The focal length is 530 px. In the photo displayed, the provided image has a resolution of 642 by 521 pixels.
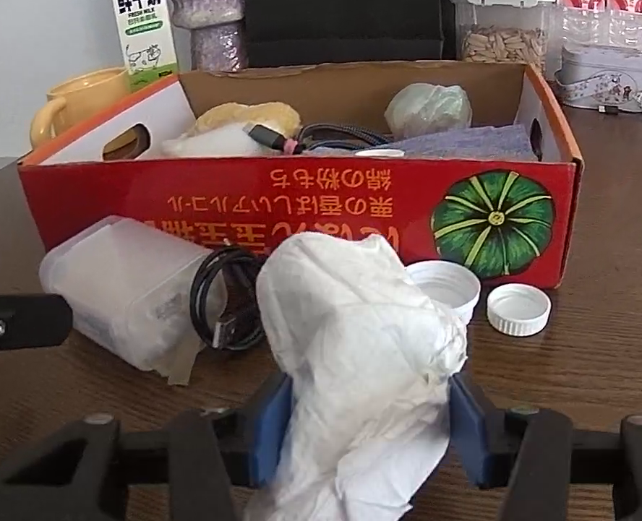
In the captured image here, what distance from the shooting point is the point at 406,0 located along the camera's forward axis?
552mm

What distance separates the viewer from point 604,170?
37.5 cm

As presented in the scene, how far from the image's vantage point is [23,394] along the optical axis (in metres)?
0.230

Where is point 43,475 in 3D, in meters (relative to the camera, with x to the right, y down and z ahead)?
(-0.045, 0.034, 0.074)

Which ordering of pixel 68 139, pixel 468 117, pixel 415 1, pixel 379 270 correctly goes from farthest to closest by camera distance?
pixel 415 1
pixel 468 117
pixel 68 139
pixel 379 270

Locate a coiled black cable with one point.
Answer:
(225, 301)

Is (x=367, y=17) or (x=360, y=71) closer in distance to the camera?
(x=360, y=71)

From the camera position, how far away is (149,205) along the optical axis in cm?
28.8

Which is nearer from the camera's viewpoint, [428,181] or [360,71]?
[428,181]

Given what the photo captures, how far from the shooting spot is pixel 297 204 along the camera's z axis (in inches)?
10.37

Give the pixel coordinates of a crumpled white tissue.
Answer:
(363, 323)

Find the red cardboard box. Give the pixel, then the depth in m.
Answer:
(298, 200), 0.263 m

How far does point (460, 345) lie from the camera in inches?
5.63

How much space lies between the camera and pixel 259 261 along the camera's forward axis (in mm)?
261

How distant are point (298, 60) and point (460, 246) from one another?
0.471 m

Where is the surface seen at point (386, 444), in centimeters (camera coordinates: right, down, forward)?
(1.5, 4.2, 11.9)

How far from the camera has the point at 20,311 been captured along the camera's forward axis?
0.508 feet

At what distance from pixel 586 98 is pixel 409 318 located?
0.491 meters

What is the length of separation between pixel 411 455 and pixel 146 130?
0.388 metres

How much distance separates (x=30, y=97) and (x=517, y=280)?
111.2 cm
